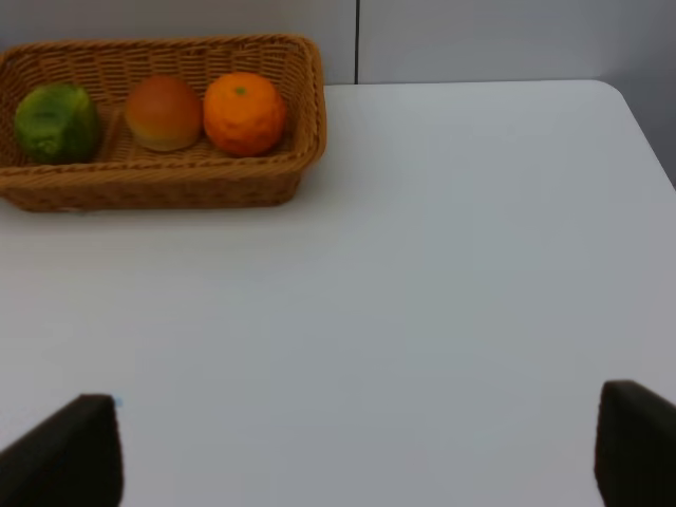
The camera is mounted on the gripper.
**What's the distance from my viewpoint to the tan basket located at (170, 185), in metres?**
About 0.51m

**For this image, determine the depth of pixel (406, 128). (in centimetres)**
About 64cm

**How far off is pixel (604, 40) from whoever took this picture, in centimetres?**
About 66cm

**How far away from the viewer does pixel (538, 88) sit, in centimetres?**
About 69cm

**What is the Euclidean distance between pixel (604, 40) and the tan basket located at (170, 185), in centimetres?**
About 47cm

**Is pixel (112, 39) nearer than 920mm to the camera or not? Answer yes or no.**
Yes

